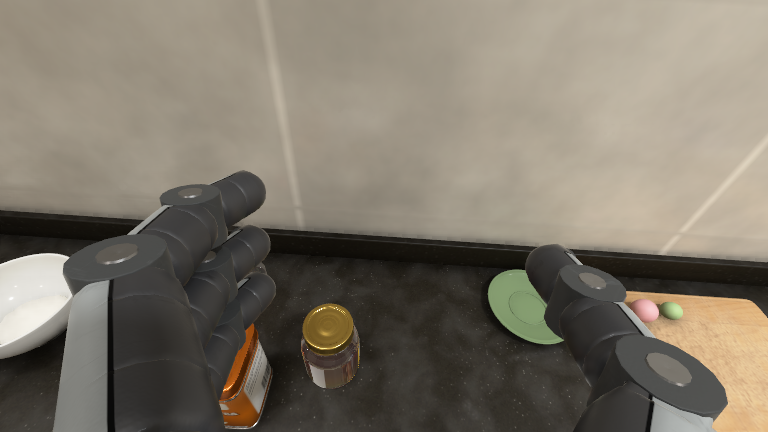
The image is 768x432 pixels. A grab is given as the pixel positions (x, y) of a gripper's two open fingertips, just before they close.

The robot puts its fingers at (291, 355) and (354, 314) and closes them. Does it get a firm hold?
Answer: Yes

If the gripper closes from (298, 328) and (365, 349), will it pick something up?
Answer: Yes

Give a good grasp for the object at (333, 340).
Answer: [[293, 350], [366, 334]]

